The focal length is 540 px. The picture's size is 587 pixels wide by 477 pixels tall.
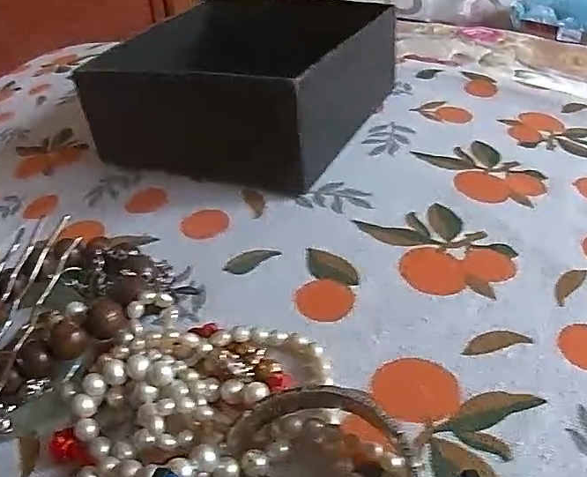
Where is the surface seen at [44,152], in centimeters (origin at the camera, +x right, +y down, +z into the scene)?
(-15.4, -5.9, 31.2)

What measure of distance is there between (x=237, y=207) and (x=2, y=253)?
0.12m

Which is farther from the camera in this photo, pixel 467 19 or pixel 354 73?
pixel 467 19

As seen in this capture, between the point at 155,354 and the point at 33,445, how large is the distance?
0.05m

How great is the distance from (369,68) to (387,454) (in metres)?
0.20

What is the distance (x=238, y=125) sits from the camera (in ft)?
0.75

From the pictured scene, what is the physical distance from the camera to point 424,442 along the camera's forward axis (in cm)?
14.4

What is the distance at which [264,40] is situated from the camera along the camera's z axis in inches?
13.00

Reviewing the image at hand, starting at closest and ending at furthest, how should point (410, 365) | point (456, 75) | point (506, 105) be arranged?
1. point (410, 365)
2. point (506, 105)
3. point (456, 75)

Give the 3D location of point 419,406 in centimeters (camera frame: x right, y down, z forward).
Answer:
(3.8, 4.9, 15.3)

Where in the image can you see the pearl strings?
(161, 388)

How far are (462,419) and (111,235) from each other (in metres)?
0.17

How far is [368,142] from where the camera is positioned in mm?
277

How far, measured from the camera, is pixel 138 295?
176 mm

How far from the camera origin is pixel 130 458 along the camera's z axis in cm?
14.0

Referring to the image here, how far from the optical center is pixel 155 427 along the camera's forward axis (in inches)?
5.74

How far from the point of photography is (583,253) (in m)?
0.20

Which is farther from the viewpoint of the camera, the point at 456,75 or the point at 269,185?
the point at 456,75
